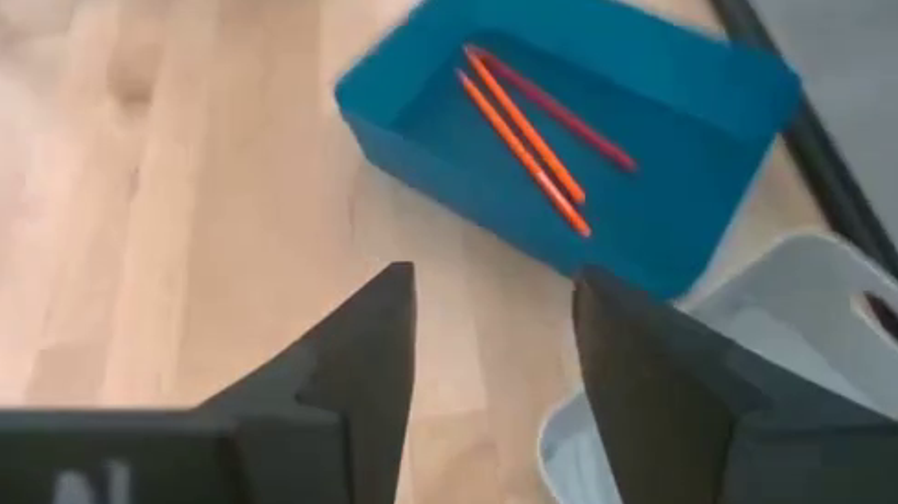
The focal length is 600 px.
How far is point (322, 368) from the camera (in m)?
0.066
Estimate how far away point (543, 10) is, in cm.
45.9
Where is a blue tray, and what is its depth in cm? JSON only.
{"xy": [685, 96], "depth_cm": 44.2}
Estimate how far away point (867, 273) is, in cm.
29.7
